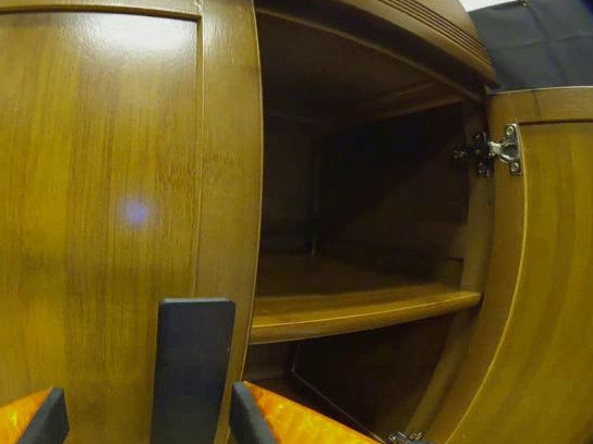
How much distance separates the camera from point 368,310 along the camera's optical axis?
24.5cm

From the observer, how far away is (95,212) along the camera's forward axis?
5.17 inches

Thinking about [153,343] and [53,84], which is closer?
[53,84]

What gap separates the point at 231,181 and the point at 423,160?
1.011 feet

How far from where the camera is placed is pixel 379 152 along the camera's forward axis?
465 millimetres

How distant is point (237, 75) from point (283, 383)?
23.94 inches

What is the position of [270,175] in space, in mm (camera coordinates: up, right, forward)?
(81, -38, 541)

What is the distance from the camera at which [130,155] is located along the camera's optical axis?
0.454ft

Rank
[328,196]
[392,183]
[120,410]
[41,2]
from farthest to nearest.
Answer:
1. [328,196]
2. [392,183]
3. [120,410]
4. [41,2]

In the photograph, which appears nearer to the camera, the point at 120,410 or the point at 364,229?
the point at 120,410

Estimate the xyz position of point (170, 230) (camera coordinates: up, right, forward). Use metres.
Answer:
(-0.004, -0.057, 0.151)

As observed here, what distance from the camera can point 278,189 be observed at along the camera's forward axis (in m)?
0.550

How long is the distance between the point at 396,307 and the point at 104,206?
22.1 cm

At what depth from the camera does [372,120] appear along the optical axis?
0.445 metres

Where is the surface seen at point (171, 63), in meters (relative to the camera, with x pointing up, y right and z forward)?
(0.089, -0.053, 0.146)

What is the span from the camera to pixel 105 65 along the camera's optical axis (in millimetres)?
129

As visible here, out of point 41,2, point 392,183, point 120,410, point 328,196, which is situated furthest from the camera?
point 328,196

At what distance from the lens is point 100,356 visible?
5.30 inches

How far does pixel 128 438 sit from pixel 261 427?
10.0cm

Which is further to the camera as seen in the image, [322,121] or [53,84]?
[322,121]

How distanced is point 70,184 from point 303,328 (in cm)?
16.1

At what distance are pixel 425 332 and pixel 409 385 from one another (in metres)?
0.079

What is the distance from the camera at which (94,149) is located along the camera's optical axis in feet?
0.424
